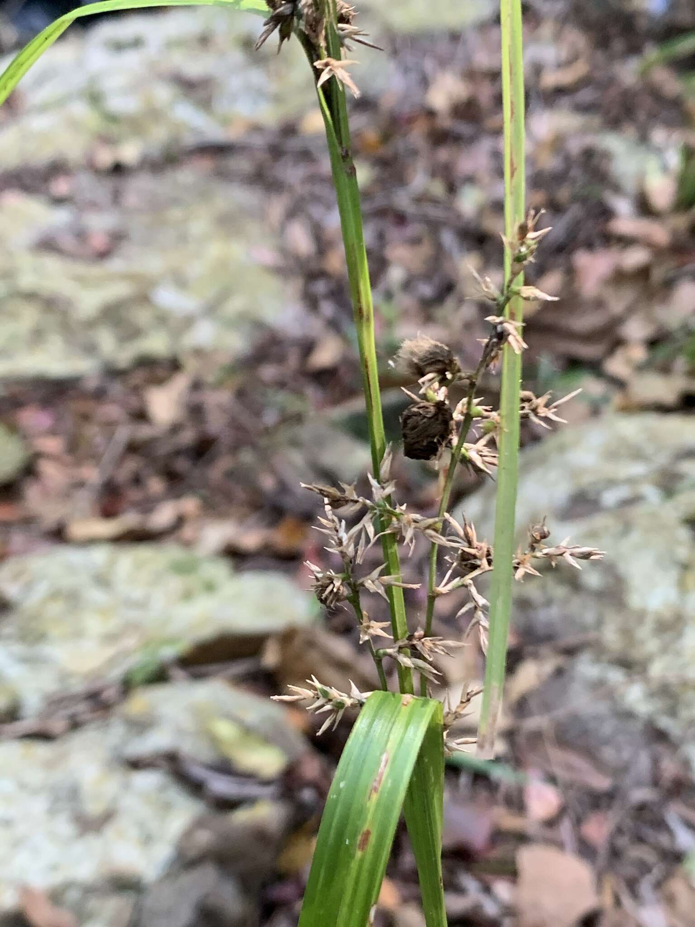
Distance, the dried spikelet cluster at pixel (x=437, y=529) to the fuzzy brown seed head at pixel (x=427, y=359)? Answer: 3.4 cm
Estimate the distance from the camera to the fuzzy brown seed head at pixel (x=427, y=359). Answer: 18.8 cm
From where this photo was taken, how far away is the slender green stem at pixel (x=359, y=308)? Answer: 18.8 cm
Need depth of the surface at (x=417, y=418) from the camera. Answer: 18.8 cm
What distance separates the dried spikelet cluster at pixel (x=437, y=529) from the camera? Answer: 19.1 cm
